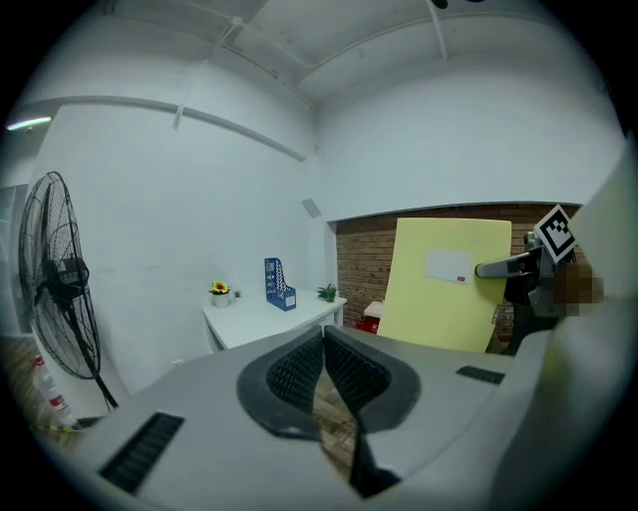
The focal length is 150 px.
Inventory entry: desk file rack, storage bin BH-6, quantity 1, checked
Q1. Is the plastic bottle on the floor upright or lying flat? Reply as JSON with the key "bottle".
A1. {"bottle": "upright"}

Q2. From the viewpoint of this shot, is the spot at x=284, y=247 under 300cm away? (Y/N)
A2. Y

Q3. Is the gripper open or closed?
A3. The gripper looks closed, with its finger tips together.

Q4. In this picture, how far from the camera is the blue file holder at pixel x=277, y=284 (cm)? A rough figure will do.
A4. It's about 96cm away.

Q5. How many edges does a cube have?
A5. A cube has twelve edges.

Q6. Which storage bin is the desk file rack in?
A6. Bin BH-6

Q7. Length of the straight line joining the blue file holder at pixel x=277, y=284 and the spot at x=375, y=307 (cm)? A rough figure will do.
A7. Just about 87cm.

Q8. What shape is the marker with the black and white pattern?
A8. Square, tilted like a diamond

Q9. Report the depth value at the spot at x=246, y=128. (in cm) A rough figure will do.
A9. Roughly 96cm.

